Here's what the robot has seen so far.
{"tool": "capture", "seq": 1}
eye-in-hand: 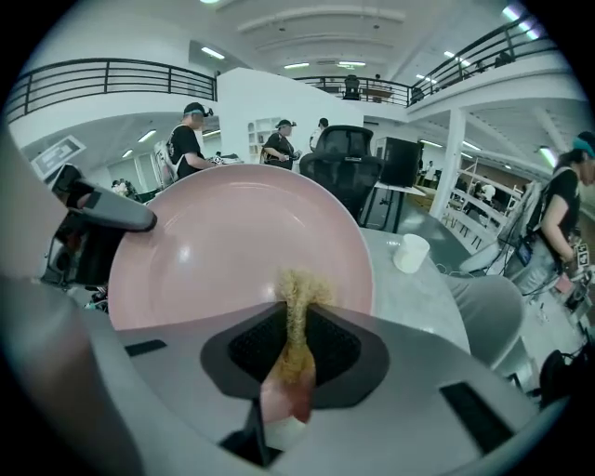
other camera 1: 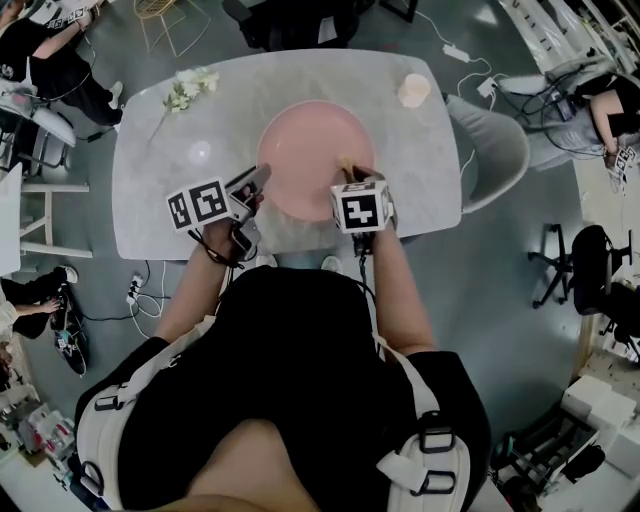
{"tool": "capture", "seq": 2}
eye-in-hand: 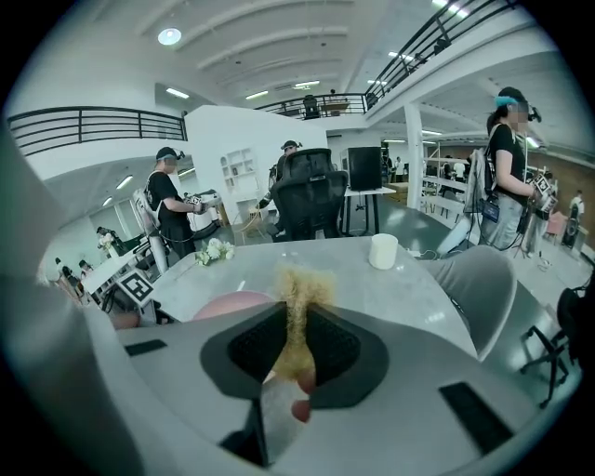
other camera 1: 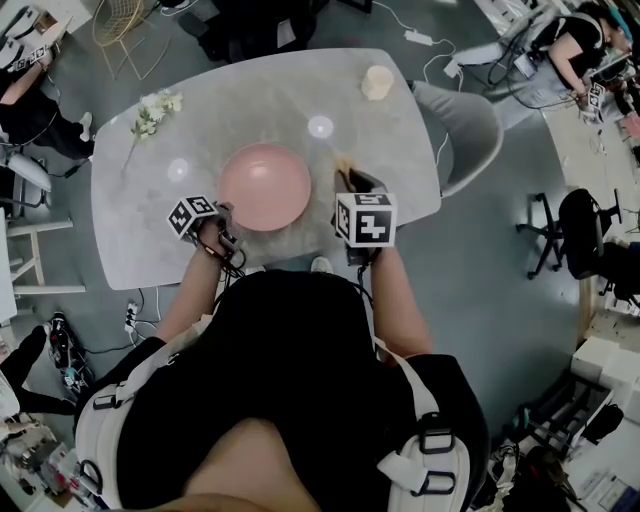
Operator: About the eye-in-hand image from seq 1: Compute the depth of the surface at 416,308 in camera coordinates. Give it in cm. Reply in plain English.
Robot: The image puts the surface at 416,308 at a depth of 25.9 centimetres.
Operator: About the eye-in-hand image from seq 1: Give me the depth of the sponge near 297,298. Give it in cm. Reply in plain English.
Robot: In camera coordinates, the sponge near 297,298 has a depth of 10.4 centimetres.
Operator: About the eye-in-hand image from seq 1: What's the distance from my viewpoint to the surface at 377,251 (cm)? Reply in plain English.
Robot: The surface at 377,251 appears at a camera distance of 44.7 centimetres.
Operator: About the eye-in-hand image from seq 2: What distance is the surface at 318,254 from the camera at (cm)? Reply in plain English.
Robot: The surface at 318,254 sits 55.8 centimetres from the camera.
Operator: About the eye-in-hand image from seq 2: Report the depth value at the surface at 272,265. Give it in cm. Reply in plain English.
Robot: From where the picture was taken, the surface at 272,265 is about 54.0 centimetres away.
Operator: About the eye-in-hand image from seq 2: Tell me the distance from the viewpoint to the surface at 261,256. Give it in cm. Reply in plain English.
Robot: The camera sees the surface at 261,256 at a depth of 61.5 centimetres.
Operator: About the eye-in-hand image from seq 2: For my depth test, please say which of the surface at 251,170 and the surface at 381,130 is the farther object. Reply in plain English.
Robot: Comparing the surface at 251,170 with the surface at 381,130, the object at greater depth is the surface at 381,130.
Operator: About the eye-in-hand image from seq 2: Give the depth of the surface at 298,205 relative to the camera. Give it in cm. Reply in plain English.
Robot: The camera's distance to the surface at 298,205 comes out to 83.9 centimetres.
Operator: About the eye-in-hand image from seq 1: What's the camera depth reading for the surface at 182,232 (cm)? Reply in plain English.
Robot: The surface at 182,232 lies at roughly 14.6 centimetres from the camera.
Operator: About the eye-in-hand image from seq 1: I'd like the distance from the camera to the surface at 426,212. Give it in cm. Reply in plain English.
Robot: Relative to the camera, the surface at 426,212 sits at a depth of 257.3 centimetres.
